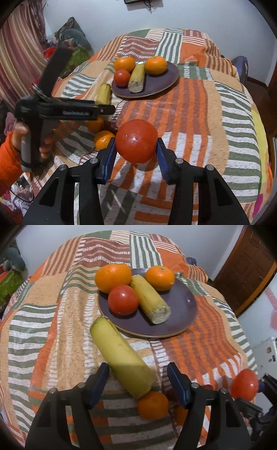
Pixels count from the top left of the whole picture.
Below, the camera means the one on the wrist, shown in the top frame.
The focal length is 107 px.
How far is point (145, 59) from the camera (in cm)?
38.7
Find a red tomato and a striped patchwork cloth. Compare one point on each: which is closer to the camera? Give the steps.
Red tomato: pixel (136, 136), depth ~ 9.4 cm
Striped patchwork cloth: pixel (190, 112), depth ~ 18.4 cm
Compare the depths: 9.4 < 18.4
Closer: red tomato
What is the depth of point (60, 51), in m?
0.096
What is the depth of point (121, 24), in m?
0.969
